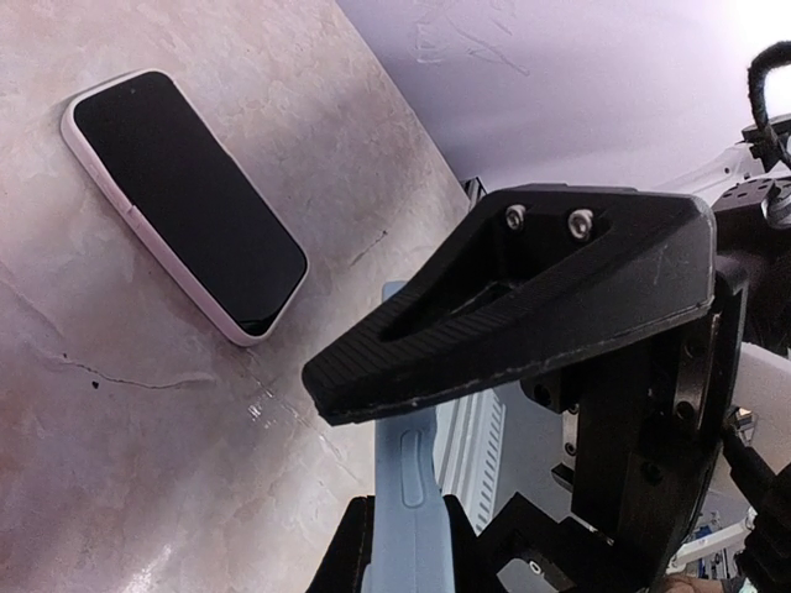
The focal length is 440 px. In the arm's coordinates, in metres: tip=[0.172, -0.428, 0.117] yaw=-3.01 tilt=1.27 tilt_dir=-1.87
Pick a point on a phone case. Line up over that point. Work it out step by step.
Phone case: pixel (146, 234)
Where the gripper would land: (184, 514)
Gap right in the image ≈ -0.052 m
Gap up in the image ≈ 0.109 m
Image right, in the arm's axes = (cos(yaw), sin(yaw)) = (cos(-3.01), sin(-3.01)) = (-0.991, -0.131)
Image up, in the arm's axes = (-sin(yaw), cos(yaw)) = (0.131, -0.991)
Move = gap right × image right + gap up × image up = -0.052 × (-0.991, -0.131) + 0.109 × (0.131, -0.991) = (0.066, -0.101) m
New position = tip + move = (0.172, -0.428) + (0.066, -0.101) = (0.238, -0.529) m
Distance to move = √(0.066² + (-0.101)²) = 0.121 m
Lined up before the move (within 0.02 m)? 0.121 ≥ 0.02, so no
